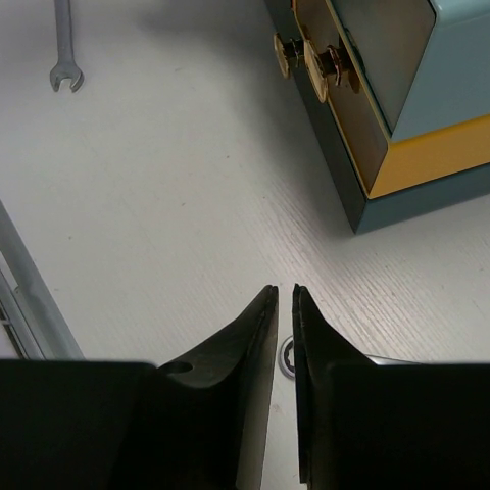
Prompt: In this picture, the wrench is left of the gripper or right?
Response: left

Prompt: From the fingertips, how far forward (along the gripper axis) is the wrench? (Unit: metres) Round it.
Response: 0.30

